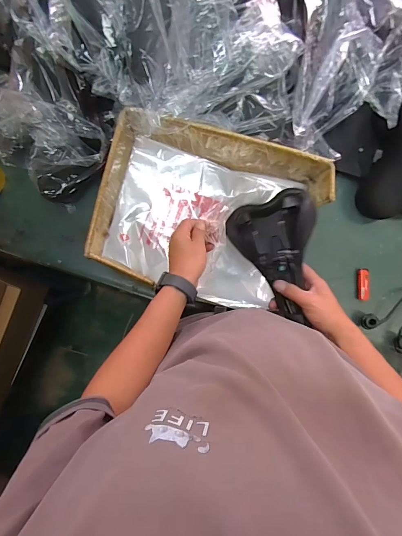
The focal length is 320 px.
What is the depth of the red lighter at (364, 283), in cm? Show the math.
Opposite edges: (363, 268), (362, 301)
True size ≈ 7.8 cm
Size in pixels = √((363 − 362)² + (301 − 268)²) = 33 px
Depth = focal length × true size / size in pixels = 320 × 7.8 / 33 = 75.6 cm
